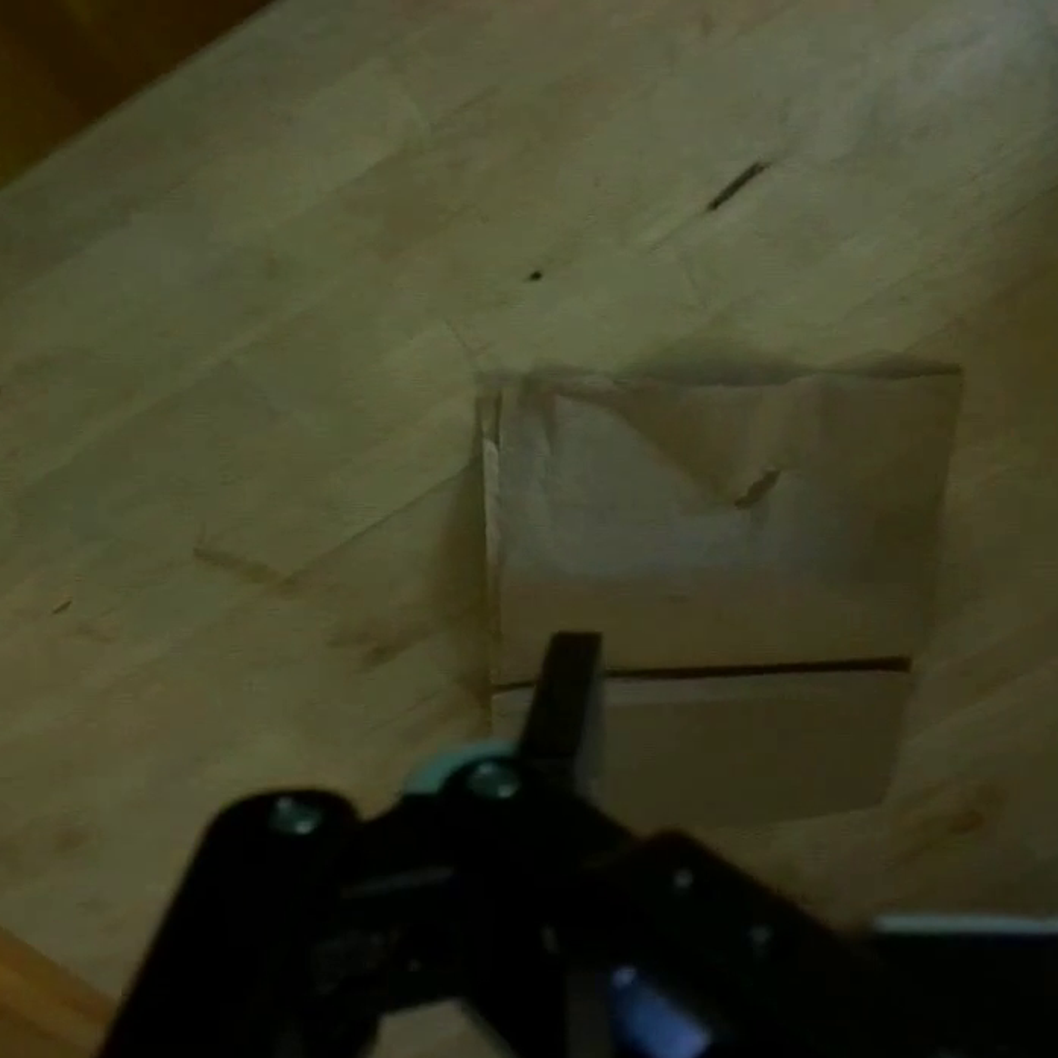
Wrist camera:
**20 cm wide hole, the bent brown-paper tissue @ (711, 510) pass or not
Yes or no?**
Yes

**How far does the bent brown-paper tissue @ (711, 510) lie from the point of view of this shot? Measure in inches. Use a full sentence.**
The distance between the lens and the bent brown-paper tissue @ (711, 510) is 15.2 in.

